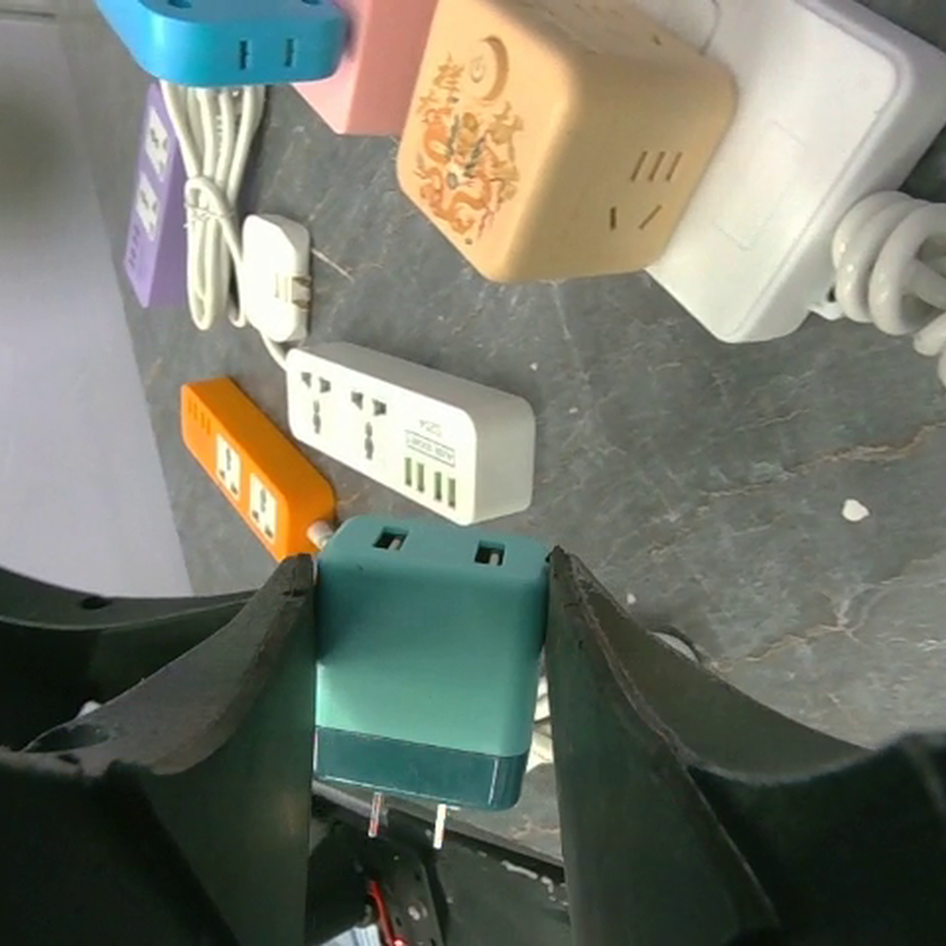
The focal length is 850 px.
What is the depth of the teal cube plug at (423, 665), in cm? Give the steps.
Physical size ≈ 4.7 cm
Endpoints: (410, 794), (438, 523)
Size in the image = √((438 - 410)² + (794 - 523)²) = 272 px
Depth = focal length · physical size / size in the image = 850 · 4.7 / 272 = 14.7 cm
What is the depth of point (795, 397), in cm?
24.7
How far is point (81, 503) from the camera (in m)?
0.787
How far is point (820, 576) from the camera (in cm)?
25.2
